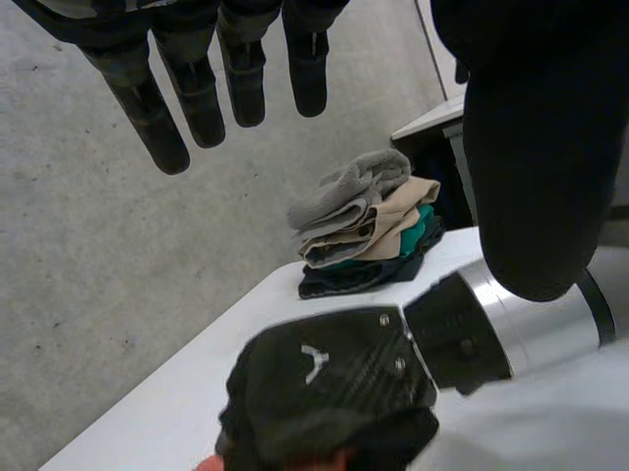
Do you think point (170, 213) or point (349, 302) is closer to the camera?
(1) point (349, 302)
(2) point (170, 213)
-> (1)
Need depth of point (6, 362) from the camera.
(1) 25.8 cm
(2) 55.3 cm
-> (2)
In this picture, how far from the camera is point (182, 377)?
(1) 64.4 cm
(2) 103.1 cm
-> (1)
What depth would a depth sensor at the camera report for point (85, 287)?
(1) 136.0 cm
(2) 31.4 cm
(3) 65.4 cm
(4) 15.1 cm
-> (3)
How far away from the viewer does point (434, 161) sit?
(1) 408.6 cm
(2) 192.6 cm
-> (2)
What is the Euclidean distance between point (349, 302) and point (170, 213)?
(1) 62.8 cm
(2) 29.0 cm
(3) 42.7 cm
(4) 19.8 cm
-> (3)
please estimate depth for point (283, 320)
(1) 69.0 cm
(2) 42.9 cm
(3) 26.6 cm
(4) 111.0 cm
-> (1)
